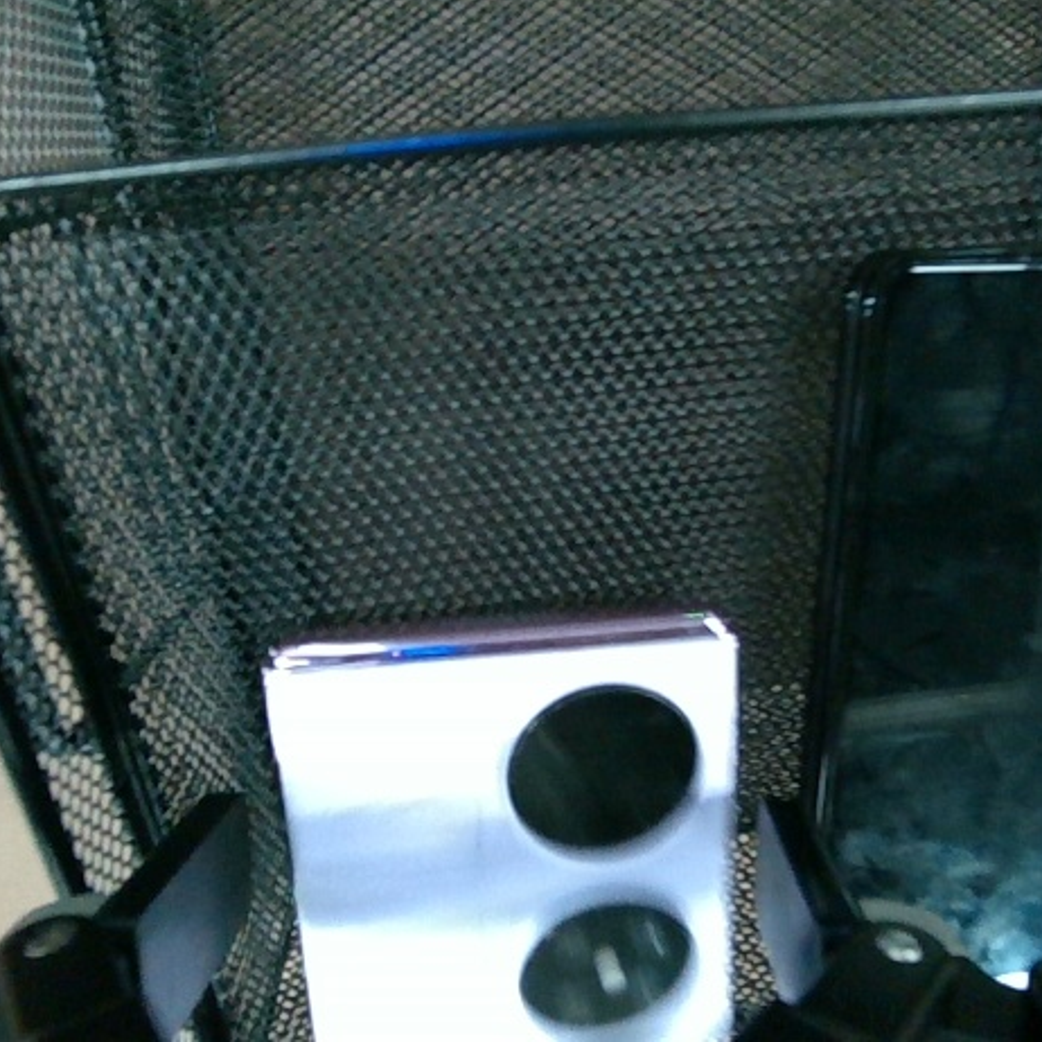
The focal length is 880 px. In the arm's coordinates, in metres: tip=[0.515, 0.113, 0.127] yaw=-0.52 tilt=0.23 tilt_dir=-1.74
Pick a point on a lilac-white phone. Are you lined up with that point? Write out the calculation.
Lilac-white phone: at (501, 826)
Spot straight below the gripper: (512, 821)
Error right in the image ≈ -0.002 m
Error up in the image ≈ 0.005 m
Image right, in the arm's axes = (cos(yaw), sin(yaw)) = (cos(-0.52), sin(-0.52)) = (0.868, -0.497)
Image up, in the arm's axes = (-sin(yaw), cos(yaw)) = (0.497, 0.868)
Move = error right · image right + error up · image up = -0.002 · (0.868, -0.497) + 0.005 · (0.497, 0.868) = (0.001, 0.005) m
Goal = tip + move = (0.515, 0.113) + (0.001, 0.005) = (0.516, 0.118) m
Distance to move = √(0.001² + 0.005²) = 0.005 m
Lined up (within 0.02 m)? 0.005 < 0.02, so yes
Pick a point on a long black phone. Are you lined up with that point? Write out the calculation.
Long black phone: at (1038, 614)
Spot straight below the gripper: (512, 821)
Error right in the image ≈ 0.093 m
Error up in the image ≈ 0.042 m
Image right, in the arm's axes = (cos(yaw), sin(yaw)) = (cos(-0.52), sin(-0.52)) = (0.868, -0.497)
Image up, in the arm's axes = (-sin(yaw), cos(yaw)) = (0.497, 0.868)
Move = error right · image right + error up · image up = 0.093 · (0.868, -0.497) + 0.042 · (0.497, 0.868) = (0.102, -0.010) m
Goal = tip + move = (0.515, 0.113) + (0.102, -0.010) = (0.617, 0.103) m
Distance to move = √(0.102² + (-0.010)²) = 0.102 m
Lined up (within 0.02 m)? 0.102 ≥ 0.02, so no
